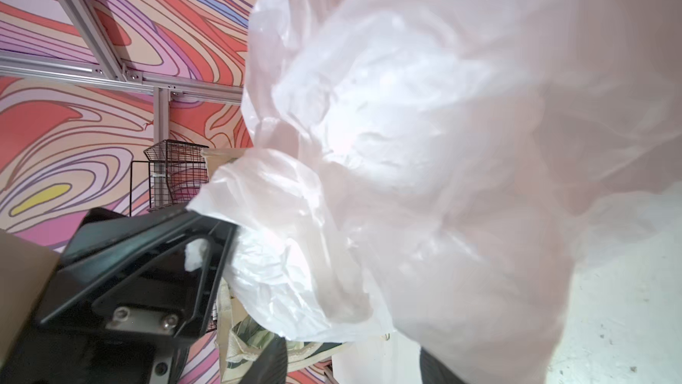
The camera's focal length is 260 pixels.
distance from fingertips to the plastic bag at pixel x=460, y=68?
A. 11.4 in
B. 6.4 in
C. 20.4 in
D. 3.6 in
D
